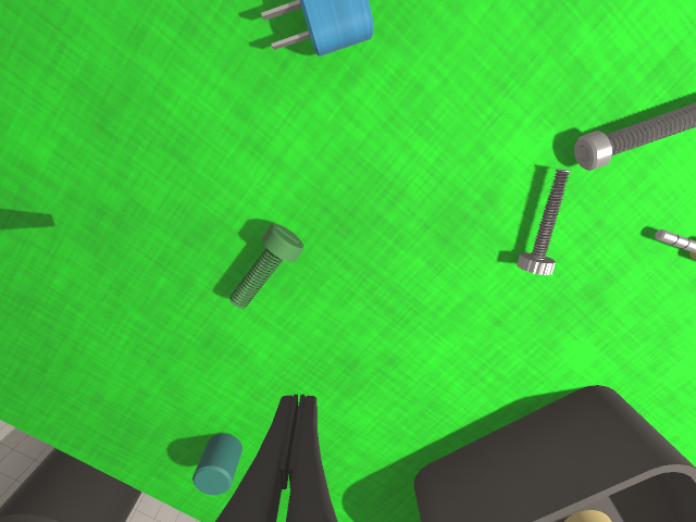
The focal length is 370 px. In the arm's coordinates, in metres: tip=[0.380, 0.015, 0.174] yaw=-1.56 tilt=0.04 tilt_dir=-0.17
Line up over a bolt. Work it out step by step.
Bolt: at (277, 250)
Where the gripper would land: (326, 237)
Error right in the image ≈ -0.025 m
Error up in the image ≈ -0.001 m
Image right, in the arm's axes = (cos(yaw), sin(yaw)) = (cos(-1.56), sin(-1.56)) = (0.011, -1.000)
Image up, in the arm's axes = (-sin(yaw), cos(yaw)) = (1.000, 0.011)
Move = error right × image right + error up × image up = -0.025 × (0.011, -1.000) + (-0.001) × (1.000, 0.011) = (-0.001, 0.025) m
Goal = tip + move = (0.380, 0.015) + (-0.001, 0.025) = (0.379, 0.040) m
Length of the move = √((-0.001)² + 0.025²) = 0.025 m
Lined up to begin with (within 0.02 m)? 0.025 ≥ 0.02, so no
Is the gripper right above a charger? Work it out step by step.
Charger: at (328, 23)
Where the gripper would land: (326, 237)
Error right in the image ≈ 0.003 m
Error up in the image ≈ 0.103 m
Image right, in the arm's axes = (cos(yaw), sin(yaw)) = (cos(-1.56), sin(-1.56)) = (0.011, -1.000)
Image up, in the arm's axes = (-sin(yaw), cos(yaw)) = (1.000, 0.011)
Move = error right × image right + error up × image up = 0.003 × (0.011, -1.000) + 0.103 × (1.000, 0.011) = (0.103, -0.002) m
Goal = tip + move = (0.380, 0.015) + (0.103, -0.002) = (0.483, 0.013) m
Length of the move = √(0.103² + (-0.002)²) = 0.103 m
Lined up (within 0.02 m)? 0.103 ≥ 0.02, so no
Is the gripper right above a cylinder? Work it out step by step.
Cylinder: at (218, 464)
Where the gripper would land: (326, 237)
Error right in the image ≈ -0.072 m
Error up in the image ≈ -0.146 m
Image right, in the arm's axes = (cos(yaw), sin(yaw)) = (cos(-1.56), sin(-1.56)) = (0.011, -1.000)
Image up, in the arm's axes = (-sin(yaw), cos(yaw)) = (1.000, 0.011)
Move = error right × image right + error up × image up = -0.072 × (0.011, -1.000) + (-0.146) × (1.000, 0.011) = (-0.147, 0.070) m
Goal = tip + move = (0.380, 0.015) + (-0.147, 0.070) = (0.233, 0.085) m
Length of the move = √((-0.147)² + 0.070²) = 0.163 m
Lined up (within 0.02 m)? 0.163 ≥ 0.02, so no
